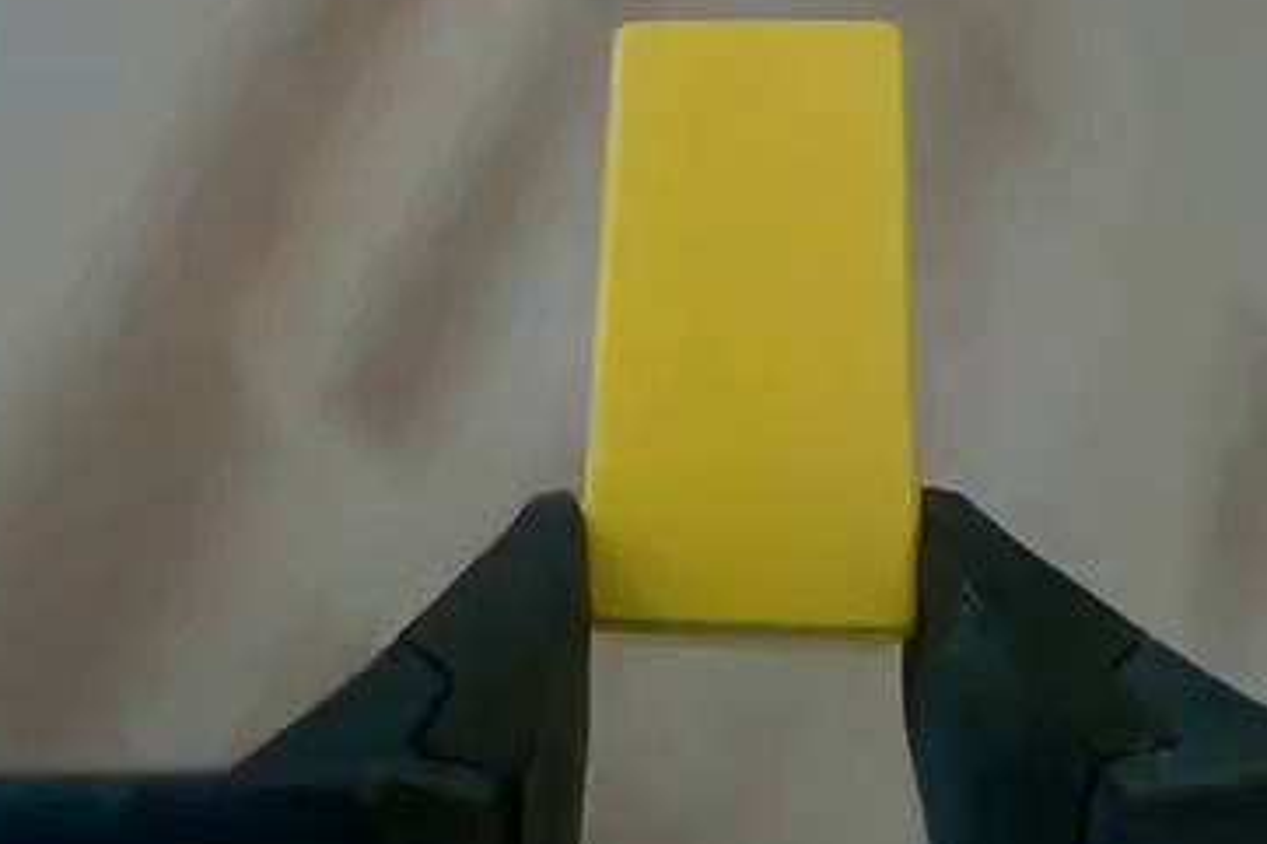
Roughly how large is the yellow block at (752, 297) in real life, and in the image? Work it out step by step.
Real size ≈ 5.6 cm
Edges: (752, 22), (752, 625)
Size in the image = 625 - 22 = 603 px
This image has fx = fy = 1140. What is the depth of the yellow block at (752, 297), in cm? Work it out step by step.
Distance = focal length · real size / size in the image = 1140 · 5.6 / 603 = 10.6 cm
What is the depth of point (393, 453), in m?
0.263
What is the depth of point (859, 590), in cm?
9.4
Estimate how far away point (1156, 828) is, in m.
0.058
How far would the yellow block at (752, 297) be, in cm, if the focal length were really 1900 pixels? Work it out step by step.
Distance = focal length · real size / size in the image = 1900 · 5.6 / 603 = 17.6 cm
